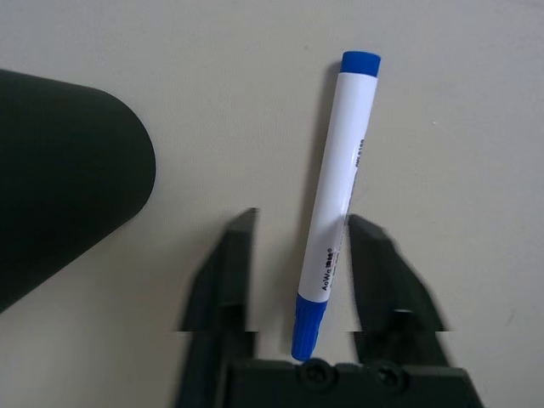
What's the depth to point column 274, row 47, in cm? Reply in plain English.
The z-distance from the camera to point column 274, row 47 is 12.9 cm.

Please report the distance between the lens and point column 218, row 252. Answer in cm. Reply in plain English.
From the look of it, point column 218, row 252 is 9.6 cm from the camera.

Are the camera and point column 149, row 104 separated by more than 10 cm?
yes

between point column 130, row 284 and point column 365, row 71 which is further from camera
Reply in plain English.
Depth comparison of point column 130, row 284 and point column 365, row 71: the farther is point column 130, row 284.

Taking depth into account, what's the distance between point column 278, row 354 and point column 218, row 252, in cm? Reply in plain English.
The distance of point column 278, row 354 from point column 218, row 252 is about 9.1 cm.

